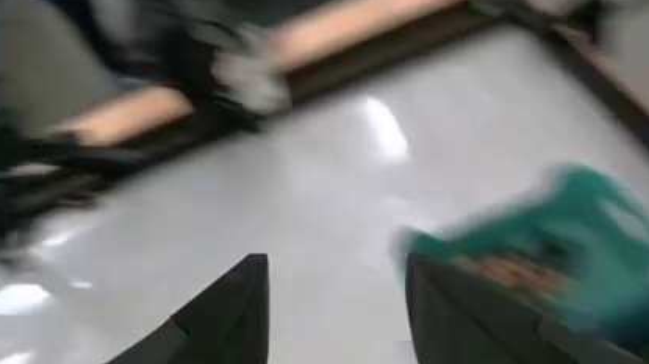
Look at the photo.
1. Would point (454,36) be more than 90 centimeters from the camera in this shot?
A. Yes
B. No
B. No
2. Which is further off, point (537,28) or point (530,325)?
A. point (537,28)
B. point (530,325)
A. point (537,28)
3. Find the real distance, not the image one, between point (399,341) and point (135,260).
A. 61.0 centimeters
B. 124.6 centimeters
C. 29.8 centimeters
C. 29.8 centimeters
